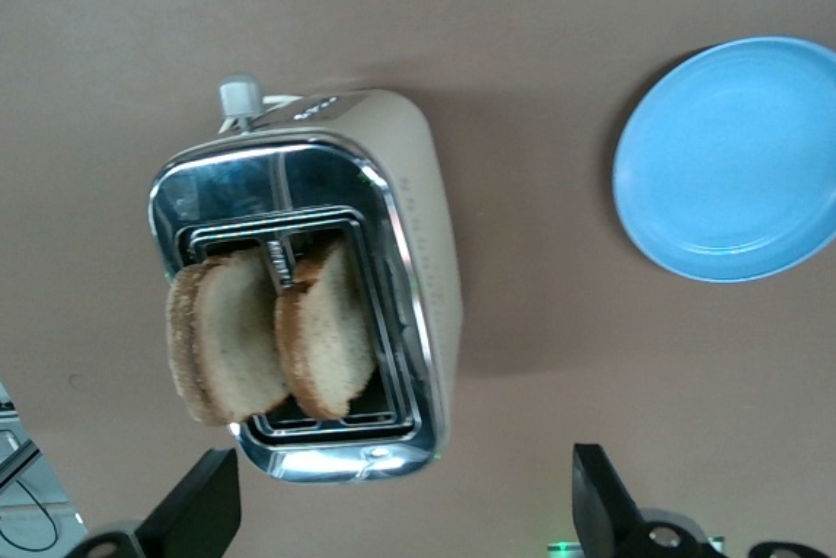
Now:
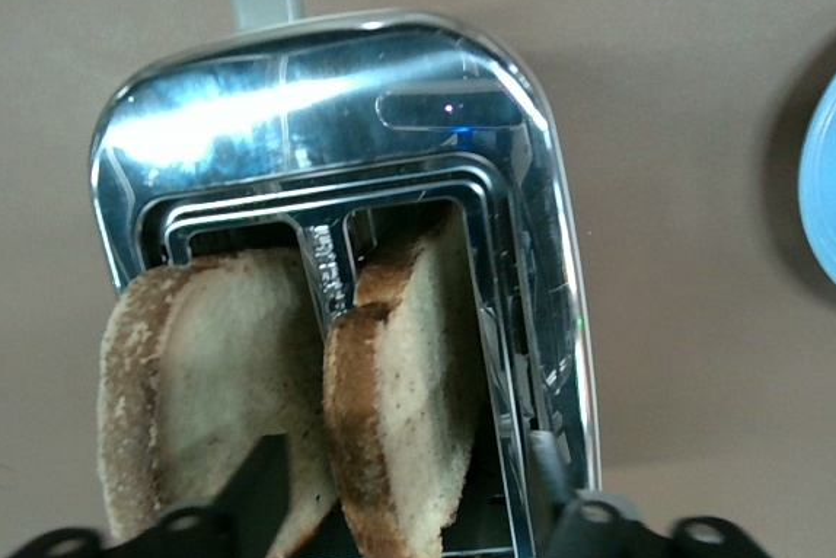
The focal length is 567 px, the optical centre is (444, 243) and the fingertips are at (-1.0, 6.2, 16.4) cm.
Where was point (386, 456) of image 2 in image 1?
[308, 358]
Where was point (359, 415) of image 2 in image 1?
[291, 339]
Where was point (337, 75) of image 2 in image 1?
[276, 166]
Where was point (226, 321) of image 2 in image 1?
[227, 291]
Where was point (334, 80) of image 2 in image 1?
[274, 169]
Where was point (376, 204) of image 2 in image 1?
[302, 230]
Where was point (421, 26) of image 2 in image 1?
[318, 142]
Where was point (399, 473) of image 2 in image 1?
[317, 367]
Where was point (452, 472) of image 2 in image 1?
[360, 370]
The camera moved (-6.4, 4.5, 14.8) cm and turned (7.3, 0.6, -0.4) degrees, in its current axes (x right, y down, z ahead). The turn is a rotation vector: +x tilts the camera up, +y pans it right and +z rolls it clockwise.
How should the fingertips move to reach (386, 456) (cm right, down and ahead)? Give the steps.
Same point in image 1: (308, 358)
Lens distortion: small
Corrected for the turn = (308, 358) rotated by (-7.3, -0.6, 0.4) degrees = (296, 435)
Disparity in x = 296 - 386 = -90 px
Pixels from centre = 296 - 444 = -148 px
Depth = (focal length * move right - pixels from centre * move ahead) / disparity = (567 * (-6.4) - (-148) * 14.8) / (-90) = (-3628.8 - (-2190.4)) / (-90) = -1438.4 / (-90) = 16.0 cm
Right of the camera = (x - centre x) * depth / focal length = (386 - 444) * 16.0 / 567 = -1.6 cm
Down from the camera = (y - centre y) * depth / focal length = (456 - 243) * 16.0 / 567 = 6.0 cm
Offset = (right, down, depth) - fingertips = (-1.6, 6.0, 16.0) - (-1.0, 6.2, 16.4) = (-0.6, -0.2, -0.4) cm
Between the fingers? yes
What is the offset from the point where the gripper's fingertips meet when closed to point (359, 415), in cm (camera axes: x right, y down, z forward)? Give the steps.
Same point in image 1: (291, 339)
Lens distortion: small
Corrected for the turn = (291, 339) rotated by (-7.3, -0.6, 0.4) degrees = (279, 415)
Disparity in x = 279 - 359 = -80 px
Pixels from centre = 279 - 444 = -165 px
Depth = (focal length * move right - pixels from centre * move ahead) / disparity = (567 * (-6.4) - (-165) * 14.8) / (-80) = (-3628.8 - (-2442)) / (-80) = -1186.8 / (-80) = 14.8 cm
Right of the camera = (x - centre x) * depth / focal length = (359 - 444) * 14.8 / 567 = -2.2 cm
Down from the camera = (y - centre y) * depth / focal length = (415 - 243) * 14.8 / 567 = 4.5 cm
Offset = (right, down, depth) - fingertips = (-2.2, 4.5, 14.8) - (-1.0, 6.2, 16.4) = (-1.2, -1.7, -1.6) cm
Between the fingers? no
